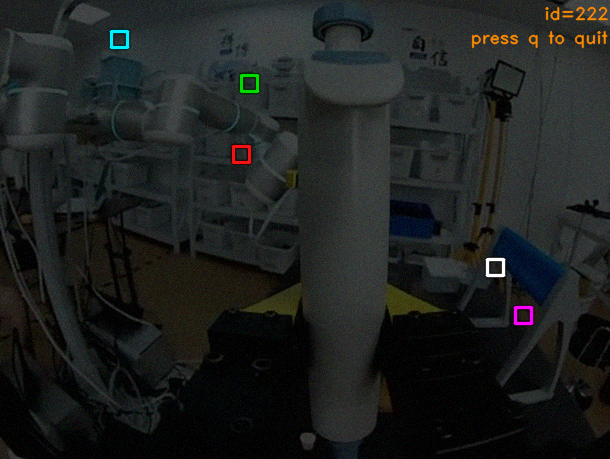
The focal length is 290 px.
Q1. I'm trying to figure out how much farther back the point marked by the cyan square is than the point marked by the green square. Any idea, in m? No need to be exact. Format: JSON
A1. {"estimate_m": 0.9}

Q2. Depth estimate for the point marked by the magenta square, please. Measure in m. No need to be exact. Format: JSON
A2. {"estimate_m": 1.8}

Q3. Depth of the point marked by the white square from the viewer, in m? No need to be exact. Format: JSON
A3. {"estimate_m": 2.4}

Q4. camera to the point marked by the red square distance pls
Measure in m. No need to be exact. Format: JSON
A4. {"estimate_m": 2.4}

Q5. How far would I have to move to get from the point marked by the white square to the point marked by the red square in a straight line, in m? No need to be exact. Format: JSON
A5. {"estimate_m": 2.6}

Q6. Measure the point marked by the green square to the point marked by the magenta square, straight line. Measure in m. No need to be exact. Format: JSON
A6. {"estimate_m": 2.9}

